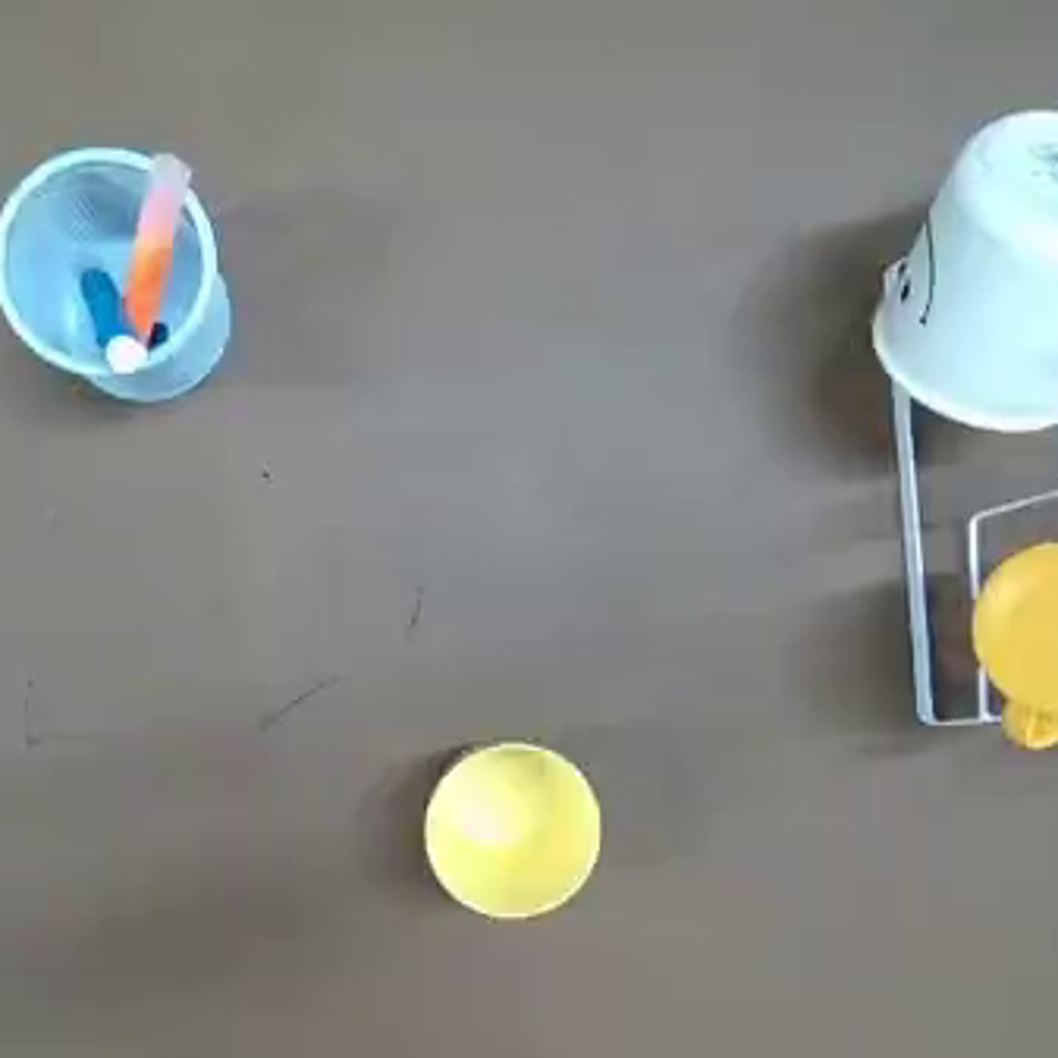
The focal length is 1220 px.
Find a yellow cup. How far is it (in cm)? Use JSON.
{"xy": [516, 827], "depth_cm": 54.5}
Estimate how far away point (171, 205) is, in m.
0.476
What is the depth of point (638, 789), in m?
0.605
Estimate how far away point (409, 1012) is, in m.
0.614
